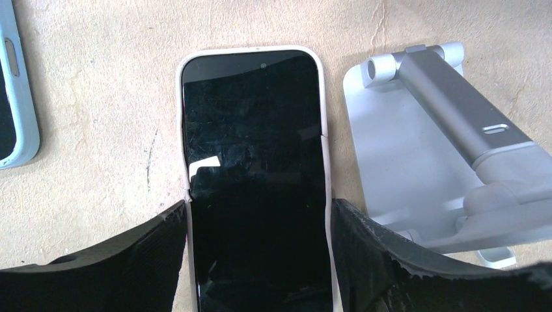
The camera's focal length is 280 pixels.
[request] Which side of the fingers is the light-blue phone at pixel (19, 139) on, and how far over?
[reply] left by 118mm
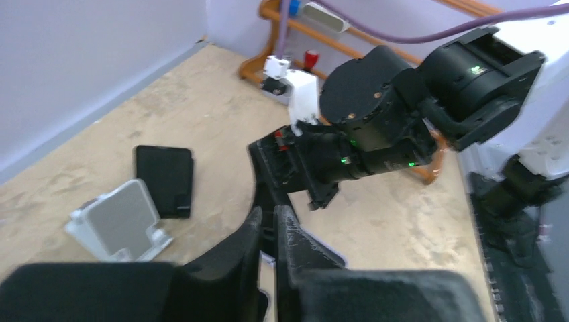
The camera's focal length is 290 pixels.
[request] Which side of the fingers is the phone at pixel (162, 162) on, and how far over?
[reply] left by 149mm
